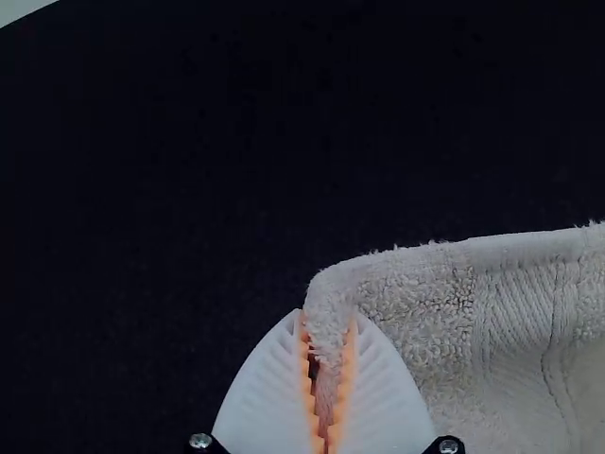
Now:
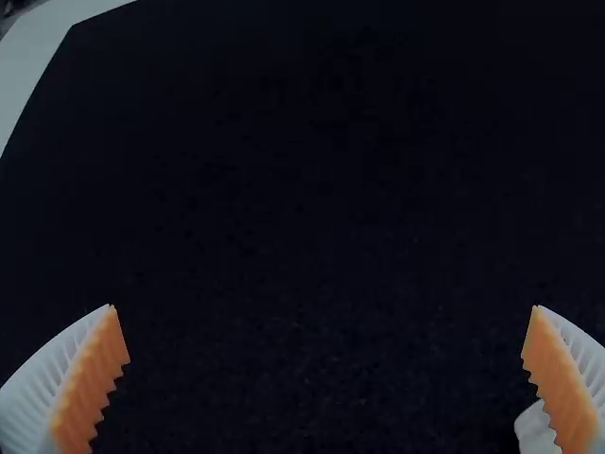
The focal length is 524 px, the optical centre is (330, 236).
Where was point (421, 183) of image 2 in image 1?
[242, 316]
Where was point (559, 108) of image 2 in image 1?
[415, 191]
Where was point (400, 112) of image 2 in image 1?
[224, 212]
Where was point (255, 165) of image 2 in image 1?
[82, 287]
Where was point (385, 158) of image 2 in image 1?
[205, 281]
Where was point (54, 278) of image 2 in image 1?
out of view
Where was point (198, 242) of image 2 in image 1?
[42, 380]
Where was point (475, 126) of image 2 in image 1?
[309, 229]
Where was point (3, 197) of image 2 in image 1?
out of view
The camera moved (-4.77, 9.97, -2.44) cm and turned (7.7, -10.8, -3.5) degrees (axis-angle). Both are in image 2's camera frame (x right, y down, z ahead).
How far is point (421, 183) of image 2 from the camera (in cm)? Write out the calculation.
Same point in image 1: (242, 316)
Lens distortion: small
Without the rotation = (242, 316) rotated by (-7.7, 10.8, 3.5) degrees = (334, 386)
Disparity in y = 386 - 183 = 203 px
Pixels from centre = 386 - 236 = 150 px
Depth = (focal length * move down - pixels from centre * move ahead) / disparity = (524 * 9.97 - 150 * (-2.44)) / 203 = (5224.28 - (-366)) / 203 = 5590.28 / 203 = 27.5 cm
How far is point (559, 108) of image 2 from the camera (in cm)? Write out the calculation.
Same point in image 1: (415, 191)
Lens distortion: too large to triangulate
Estimated depth ~ 29.7 cm
